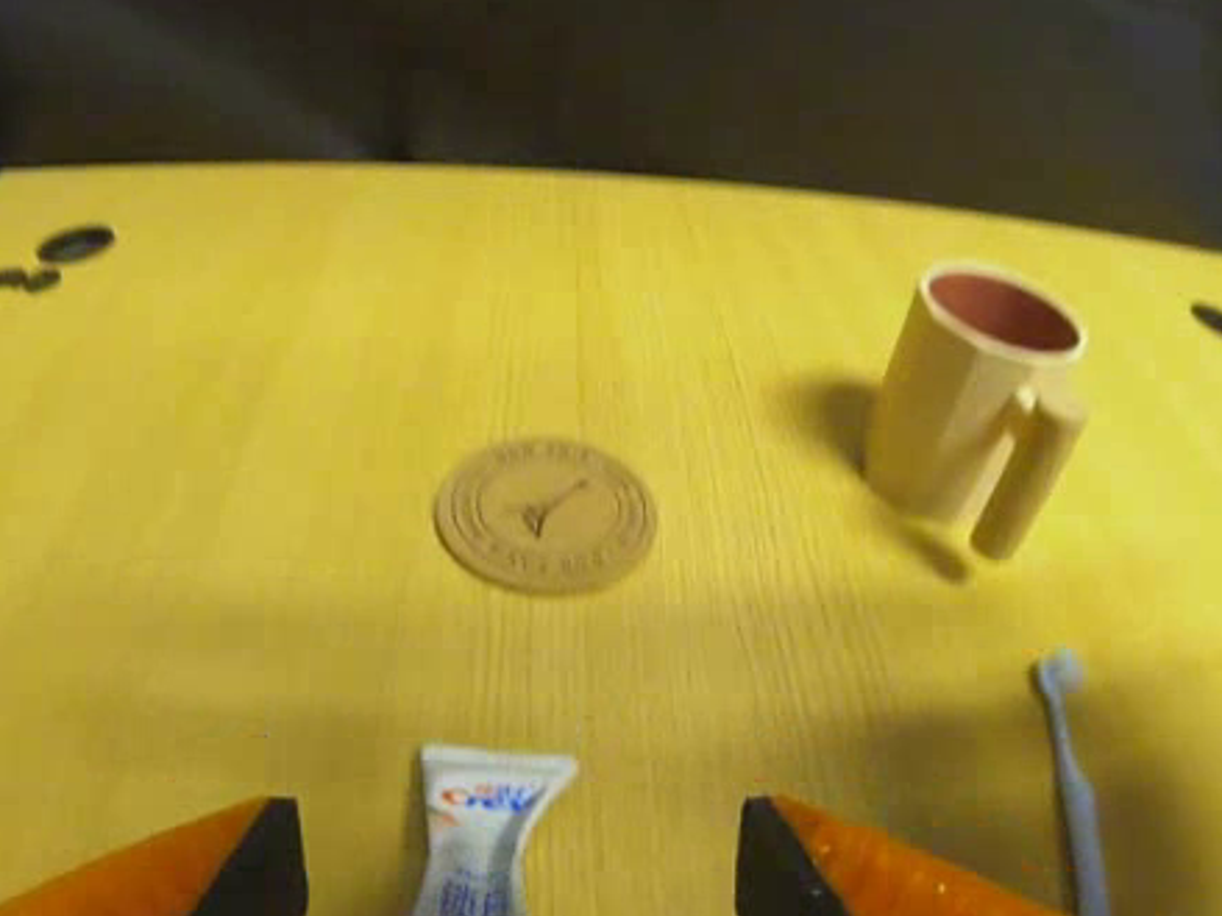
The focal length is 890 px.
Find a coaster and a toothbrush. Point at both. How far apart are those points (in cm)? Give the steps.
Coaster: pixel (546, 516), depth ≈ 35.5 cm
Toothbrush: pixel (1070, 780), depth ≈ 24.2 cm
Difference in the image plane ≈ 20.3 cm
Depth difference = 35.5 - 24.2 = 11.3 cm
Total distance = √(difference in the image plane² + depth difference²) = √(20.3² + 11.3²) = 23.2 cm
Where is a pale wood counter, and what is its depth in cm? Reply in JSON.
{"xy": [143, 516], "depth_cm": 33.7}
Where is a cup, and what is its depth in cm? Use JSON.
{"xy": [970, 399], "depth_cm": 31.5}
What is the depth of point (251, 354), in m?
0.438
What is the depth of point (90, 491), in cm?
34.6
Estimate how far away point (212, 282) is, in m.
0.495
